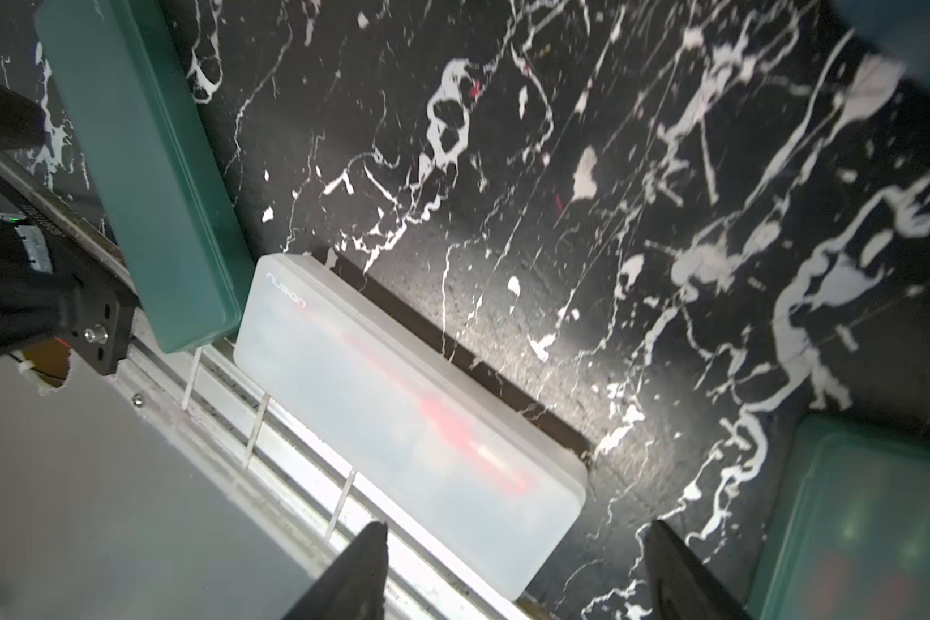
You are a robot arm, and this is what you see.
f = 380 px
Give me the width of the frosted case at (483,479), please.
7.2 centimeters
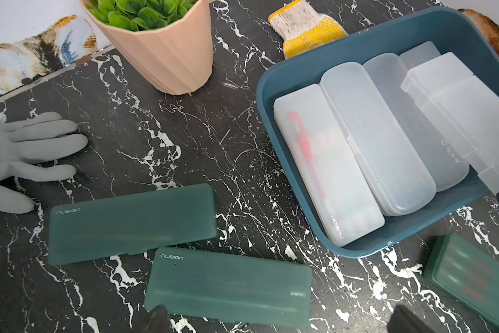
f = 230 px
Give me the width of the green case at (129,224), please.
6.9 centimeters
